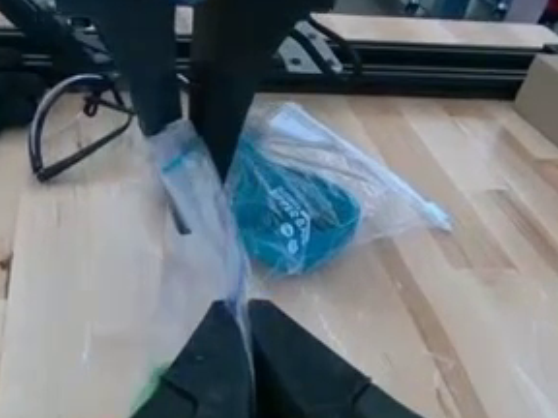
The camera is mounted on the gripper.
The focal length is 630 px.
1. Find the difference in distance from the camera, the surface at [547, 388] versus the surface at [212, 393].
26.8 cm
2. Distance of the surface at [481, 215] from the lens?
45.5 cm
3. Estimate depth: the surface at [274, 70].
53.6 cm
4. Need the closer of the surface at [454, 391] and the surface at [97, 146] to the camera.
The surface at [454, 391]
